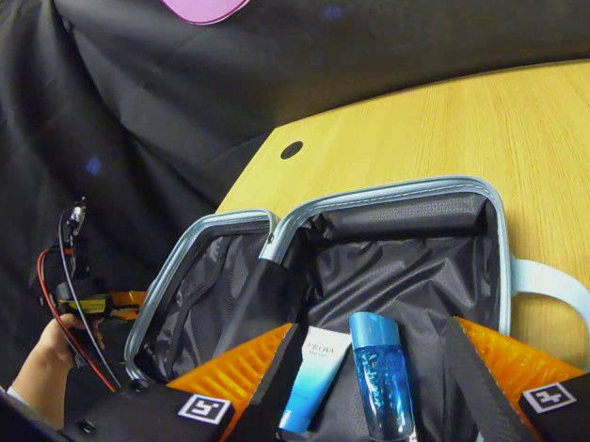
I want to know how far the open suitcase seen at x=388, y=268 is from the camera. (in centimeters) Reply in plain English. The open suitcase seen at x=388, y=268 lies at roughly 30.5 centimeters from the camera.
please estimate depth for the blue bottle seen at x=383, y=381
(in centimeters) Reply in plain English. Relative to the camera, the blue bottle seen at x=383, y=381 sits at a depth of 20.0 centimeters.
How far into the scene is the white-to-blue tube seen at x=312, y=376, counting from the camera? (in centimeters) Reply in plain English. Relative to the camera, the white-to-blue tube seen at x=312, y=376 sits at a depth of 26.1 centimeters.
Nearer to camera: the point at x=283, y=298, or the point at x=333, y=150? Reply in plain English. From the camera's viewpoint, the closer of the point at x=283, y=298 and the point at x=333, y=150 is the point at x=283, y=298.
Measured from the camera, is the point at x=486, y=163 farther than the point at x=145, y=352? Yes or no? No
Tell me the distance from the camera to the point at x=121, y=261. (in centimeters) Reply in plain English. The distance between the lens and the point at x=121, y=261 is 87.7 centimeters.
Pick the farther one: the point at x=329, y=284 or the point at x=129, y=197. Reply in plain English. Of the pair the point at x=329, y=284 and the point at x=129, y=197, the one farther out is the point at x=129, y=197.
